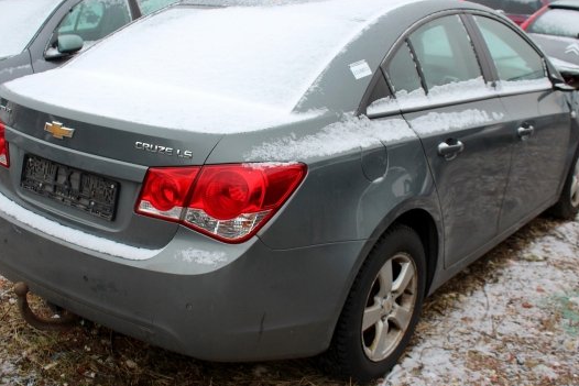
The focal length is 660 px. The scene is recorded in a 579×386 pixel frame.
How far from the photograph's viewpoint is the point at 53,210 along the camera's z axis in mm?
2380

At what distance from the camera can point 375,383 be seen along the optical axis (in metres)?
2.74

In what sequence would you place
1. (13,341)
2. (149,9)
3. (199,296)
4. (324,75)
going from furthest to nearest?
1. (149,9)
2. (13,341)
3. (324,75)
4. (199,296)

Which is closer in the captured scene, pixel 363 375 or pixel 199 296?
pixel 199 296

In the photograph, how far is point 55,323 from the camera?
2768 mm

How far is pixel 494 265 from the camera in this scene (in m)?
4.00

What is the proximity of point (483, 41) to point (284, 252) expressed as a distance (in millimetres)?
1925

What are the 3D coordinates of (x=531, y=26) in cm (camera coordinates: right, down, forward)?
(293, -201, 797)

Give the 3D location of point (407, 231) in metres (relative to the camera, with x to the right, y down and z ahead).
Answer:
(0.48, 0.16, 2.69)

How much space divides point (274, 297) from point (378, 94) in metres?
0.94

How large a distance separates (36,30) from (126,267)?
3.38 meters

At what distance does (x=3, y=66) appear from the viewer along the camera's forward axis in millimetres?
4528

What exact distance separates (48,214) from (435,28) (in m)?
1.91

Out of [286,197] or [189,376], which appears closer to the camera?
[286,197]

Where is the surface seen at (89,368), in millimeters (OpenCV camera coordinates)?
(-835, 736, 2766)

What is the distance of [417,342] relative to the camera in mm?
3071

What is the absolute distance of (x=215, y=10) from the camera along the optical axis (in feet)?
10.2

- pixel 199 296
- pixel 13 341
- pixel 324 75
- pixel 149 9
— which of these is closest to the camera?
pixel 199 296

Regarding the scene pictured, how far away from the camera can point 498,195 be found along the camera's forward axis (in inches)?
133

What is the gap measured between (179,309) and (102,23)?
395 centimetres

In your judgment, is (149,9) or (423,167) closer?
(423,167)

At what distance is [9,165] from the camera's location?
255cm

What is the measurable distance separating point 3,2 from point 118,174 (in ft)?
13.3
